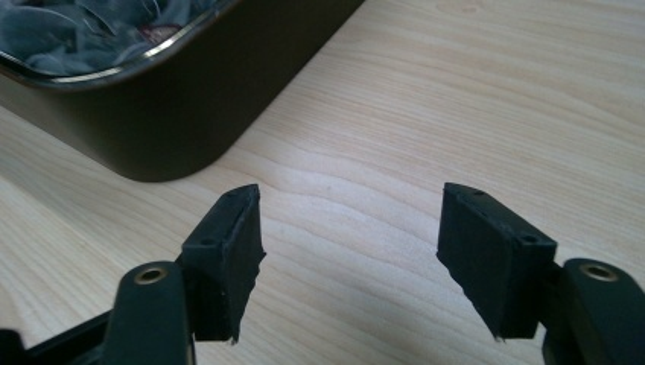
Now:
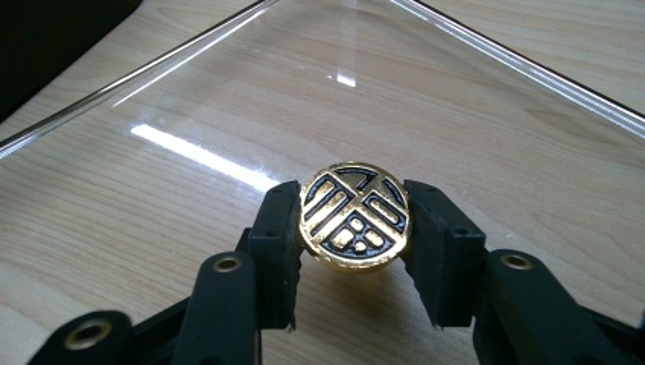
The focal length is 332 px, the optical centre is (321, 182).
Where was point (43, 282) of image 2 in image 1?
[381, 173]
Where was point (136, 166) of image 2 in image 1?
[419, 102]
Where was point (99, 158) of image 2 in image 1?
[387, 96]
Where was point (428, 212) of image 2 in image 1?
on the gripper
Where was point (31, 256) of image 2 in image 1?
[364, 156]
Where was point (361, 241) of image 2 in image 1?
out of view
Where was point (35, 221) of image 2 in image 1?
[356, 134]
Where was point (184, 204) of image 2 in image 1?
[470, 129]
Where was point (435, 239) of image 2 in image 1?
on the gripper
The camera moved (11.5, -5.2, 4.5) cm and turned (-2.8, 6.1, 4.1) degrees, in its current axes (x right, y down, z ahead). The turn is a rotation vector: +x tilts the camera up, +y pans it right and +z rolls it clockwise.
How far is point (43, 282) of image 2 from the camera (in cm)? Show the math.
Same point in image 1: (381, 173)
Lens distortion: small
Without the rotation = (381, 173) rotated by (2.8, -6.1, -4.1) degrees = (344, 154)
Disparity in x = 344 - 43 = 301 px
Pixels from centre = 344 - 321 = 23 px
Depth = (focal length * move right - pixels from centre * move ahead) / disparity = (332 * 11.5 - 23 * 4.5) / 301 = (3818 - 103.5) / 301 = 3714.5 / 301 = 12.3 cm
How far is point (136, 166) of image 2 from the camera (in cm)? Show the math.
Same point in image 1: (419, 102)
Lens distortion: small
Without the rotation = (419, 102) rotated by (2.8, -6.1, -4.1) degrees = (376, 81)
Disparity in x = 376 - 136 = 240 px
Pixels from centre = 376 - 321 = 55 px
Depth = (focal length * move right - pixels from centre * move ahead) / disparity = (332 * 11.5 - 55 * 4.5) / 240 = (3818 - 247.5) / 240 = 3570.5 / 240 = 14.9 cm
